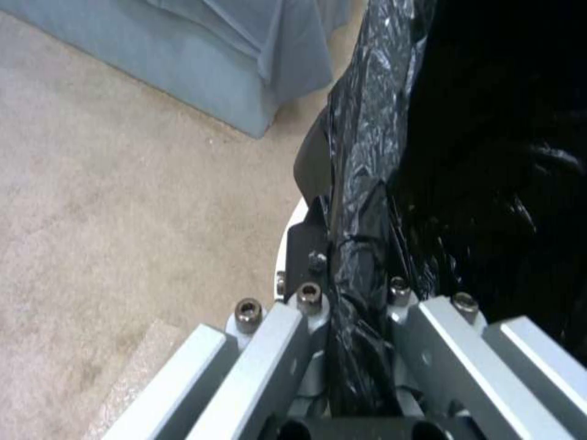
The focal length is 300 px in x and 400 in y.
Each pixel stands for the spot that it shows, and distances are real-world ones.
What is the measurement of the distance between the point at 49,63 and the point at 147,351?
63.1 cm

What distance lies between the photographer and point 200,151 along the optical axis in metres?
0.650

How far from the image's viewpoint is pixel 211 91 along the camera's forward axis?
649mm

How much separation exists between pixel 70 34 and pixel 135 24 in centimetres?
23.9

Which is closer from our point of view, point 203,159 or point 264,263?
point 264,263

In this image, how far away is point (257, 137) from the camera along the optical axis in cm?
68.9

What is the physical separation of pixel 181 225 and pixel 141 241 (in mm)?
70

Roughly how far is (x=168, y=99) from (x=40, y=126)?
25.8cm

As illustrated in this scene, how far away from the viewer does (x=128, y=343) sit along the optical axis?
1.471ft

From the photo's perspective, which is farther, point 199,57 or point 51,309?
point 199,57

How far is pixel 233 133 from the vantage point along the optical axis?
27.14 inches

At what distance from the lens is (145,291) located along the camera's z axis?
0.491 meters

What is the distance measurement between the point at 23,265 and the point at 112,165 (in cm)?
19.7

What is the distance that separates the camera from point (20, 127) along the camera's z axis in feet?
2.013

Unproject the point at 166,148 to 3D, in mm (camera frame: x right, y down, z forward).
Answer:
(-271, -122, 642)

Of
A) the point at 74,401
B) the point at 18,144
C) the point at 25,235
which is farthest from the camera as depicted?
the point at 18,144

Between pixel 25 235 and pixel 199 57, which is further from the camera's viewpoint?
pixel 199 57

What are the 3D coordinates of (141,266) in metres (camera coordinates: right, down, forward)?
(-0.258, 0.053, 0.510)

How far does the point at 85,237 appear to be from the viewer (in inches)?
20.50

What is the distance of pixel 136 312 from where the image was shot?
1.548ft

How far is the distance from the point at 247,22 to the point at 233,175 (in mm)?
224

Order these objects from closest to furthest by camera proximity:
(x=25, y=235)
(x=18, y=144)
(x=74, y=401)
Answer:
(x=74, y=401) < (x=25, y=235) < (x=18, y=144)

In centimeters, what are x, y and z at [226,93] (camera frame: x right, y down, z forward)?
(-14.0, -20.8, 63.7)
